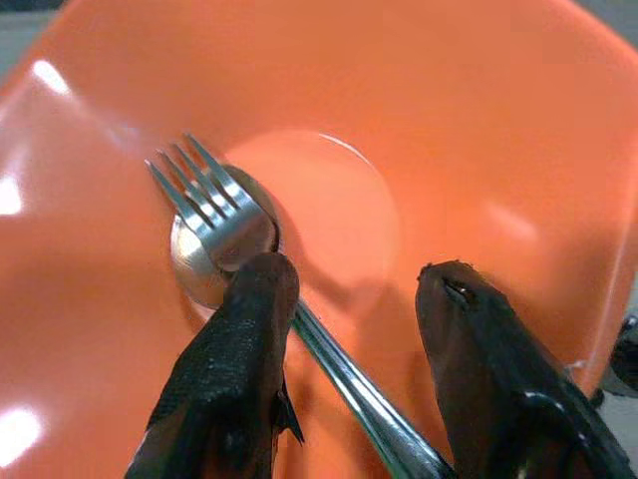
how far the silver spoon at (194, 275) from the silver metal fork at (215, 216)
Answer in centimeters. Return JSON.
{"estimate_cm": 2.2}
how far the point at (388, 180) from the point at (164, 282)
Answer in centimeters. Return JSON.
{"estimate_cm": 9.1}
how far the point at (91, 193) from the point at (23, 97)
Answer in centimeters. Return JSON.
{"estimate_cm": 3.4}
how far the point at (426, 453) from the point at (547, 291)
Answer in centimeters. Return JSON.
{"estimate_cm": 5.7}
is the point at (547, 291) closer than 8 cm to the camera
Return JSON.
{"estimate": false}
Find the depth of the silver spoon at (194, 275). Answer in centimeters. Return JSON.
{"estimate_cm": 14.1}
